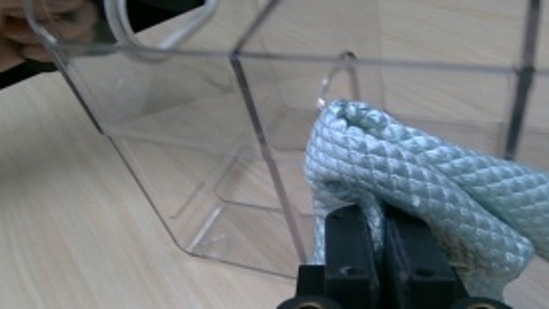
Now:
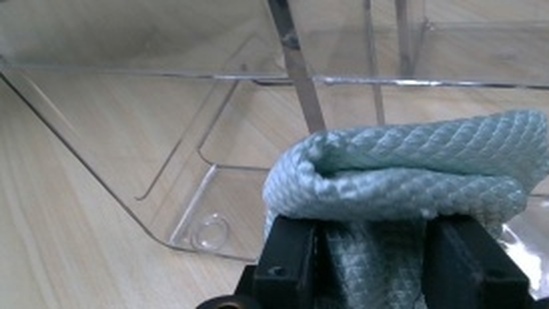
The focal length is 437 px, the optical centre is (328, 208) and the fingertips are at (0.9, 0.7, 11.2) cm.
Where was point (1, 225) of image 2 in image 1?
[15, 291]
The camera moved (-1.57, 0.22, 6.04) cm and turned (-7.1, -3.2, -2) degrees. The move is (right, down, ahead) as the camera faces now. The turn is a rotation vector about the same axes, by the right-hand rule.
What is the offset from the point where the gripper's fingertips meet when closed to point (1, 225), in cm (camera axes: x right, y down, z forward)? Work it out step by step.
In image 1: (15, 291)
Lens distortion: small
With the camera's turn undone = (15, 291) rotated by (7.1, 3.2, 2) degrees = (53, 224)
Disparity in x = 53 - 1 = 52 px
Pixels from centre = 53 - 328 = -275 px
Depth = (focal length * move right - pixels from centre * move ahead) / disparity = (437 * (-1.57) - (-275) * 6.04) / 52 = (-686.09 - (-1661)) / 52 = 974.91 / 52 = 18.7 cm
Right of the camera ≈ -14.2 cm
Down from the camera ≈ 0.7 cm
Offset = (right, down, depth) - fingertips = (-14.2, 0.7, 18.7) - (0.9, 0.7, 11.2) = (-15.1, 0.0, 7.5) cm
Between the fingers? no
